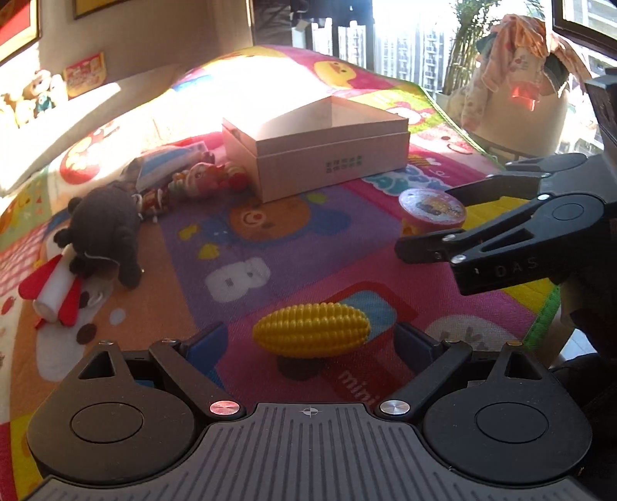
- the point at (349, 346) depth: 138 millimetres
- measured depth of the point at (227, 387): 146 millimetres
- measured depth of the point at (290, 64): 567 millimetres
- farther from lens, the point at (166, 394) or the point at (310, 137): the point at (310, 137)
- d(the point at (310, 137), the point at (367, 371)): 223 millimetres
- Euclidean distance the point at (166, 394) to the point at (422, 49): 2945 millimetres
